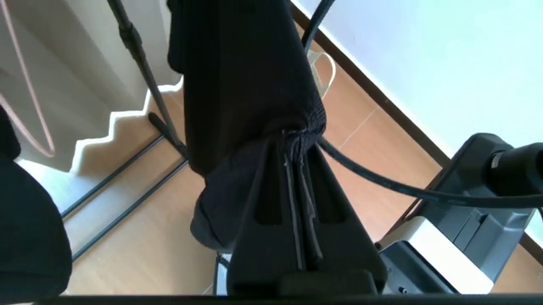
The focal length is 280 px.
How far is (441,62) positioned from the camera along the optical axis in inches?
44.59

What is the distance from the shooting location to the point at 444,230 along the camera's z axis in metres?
0.42

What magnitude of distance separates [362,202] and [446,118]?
560 millimetres

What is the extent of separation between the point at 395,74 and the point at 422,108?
0.22 meters

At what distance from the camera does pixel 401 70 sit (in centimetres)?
131.4

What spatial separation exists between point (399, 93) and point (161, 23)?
114.6cm

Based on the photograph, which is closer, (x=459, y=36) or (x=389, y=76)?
(x=459, y=36)

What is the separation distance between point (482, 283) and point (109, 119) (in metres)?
1.34

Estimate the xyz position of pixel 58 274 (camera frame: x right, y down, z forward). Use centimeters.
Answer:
(-37.5, 22.1, 49.5)

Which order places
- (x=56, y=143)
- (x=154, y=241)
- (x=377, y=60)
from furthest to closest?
(x=377, y=60), (x=154, y=241), (x=56, y=143)

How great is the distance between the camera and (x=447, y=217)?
1.401 ft

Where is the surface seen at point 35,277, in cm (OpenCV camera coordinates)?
(-37.9, 20.4, 45.0)

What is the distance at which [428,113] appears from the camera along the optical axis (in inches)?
53.03

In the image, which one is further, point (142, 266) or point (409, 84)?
point (409, 84)

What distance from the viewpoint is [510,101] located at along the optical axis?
40.22 inches

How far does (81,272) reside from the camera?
43.42 inches

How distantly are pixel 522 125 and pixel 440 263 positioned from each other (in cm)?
99.8

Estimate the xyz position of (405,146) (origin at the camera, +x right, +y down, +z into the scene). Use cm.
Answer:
(76.1, -3.1, 152.0)

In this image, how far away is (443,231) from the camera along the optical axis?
419 mm

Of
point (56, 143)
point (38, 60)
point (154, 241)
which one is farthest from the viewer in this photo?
point (154, 241)

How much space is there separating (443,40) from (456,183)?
0.88 meters

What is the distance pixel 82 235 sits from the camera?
1131 millimetres

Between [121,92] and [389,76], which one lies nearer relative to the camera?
[121,92]
